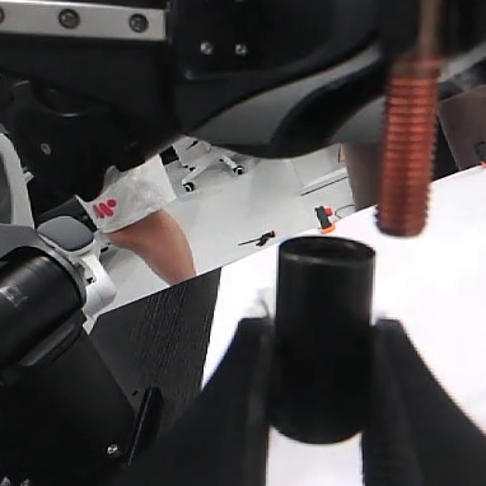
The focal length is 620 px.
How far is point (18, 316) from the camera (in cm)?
43.4
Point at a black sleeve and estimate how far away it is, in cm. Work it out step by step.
Location: (323, 303)
Edges: (317, 444), (329, 237)
Size in pixels = √((329 - 317)² + (444 - 237)²) = 207 px
True size ≈ 3.5 cm
Depth = focal length · true size / size in pixels = 620 · 3.5 / 207 = 10.5 cm
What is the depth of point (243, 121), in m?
0.131
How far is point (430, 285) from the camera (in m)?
0.521
